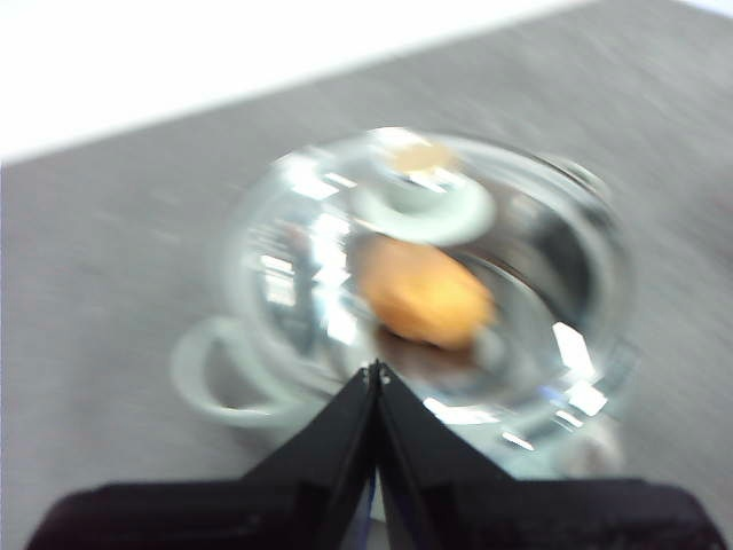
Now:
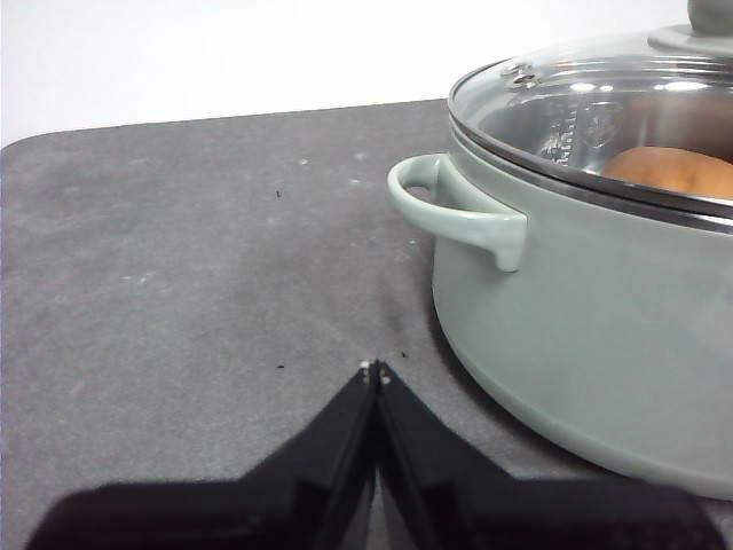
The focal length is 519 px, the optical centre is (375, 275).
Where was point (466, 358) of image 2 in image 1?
hidden
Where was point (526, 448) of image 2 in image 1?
hidden
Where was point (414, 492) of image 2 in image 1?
on the gripper
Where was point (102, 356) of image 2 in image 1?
out of view
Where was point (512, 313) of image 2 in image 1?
hidden
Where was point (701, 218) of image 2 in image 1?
hidden
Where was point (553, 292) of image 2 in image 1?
hidden
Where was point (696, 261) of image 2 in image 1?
hidden
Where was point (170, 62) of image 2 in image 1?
out of view
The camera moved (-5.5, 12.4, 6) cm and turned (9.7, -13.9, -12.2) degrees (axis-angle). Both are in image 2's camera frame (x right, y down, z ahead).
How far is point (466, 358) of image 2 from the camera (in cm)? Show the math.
In image 1: hidden, so can't triangulate
Estimated depth ~ 26.5 cm
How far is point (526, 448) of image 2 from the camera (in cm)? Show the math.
In image 1: hidden, so can't triangulate
Estimated depth ~ 25.5 cm
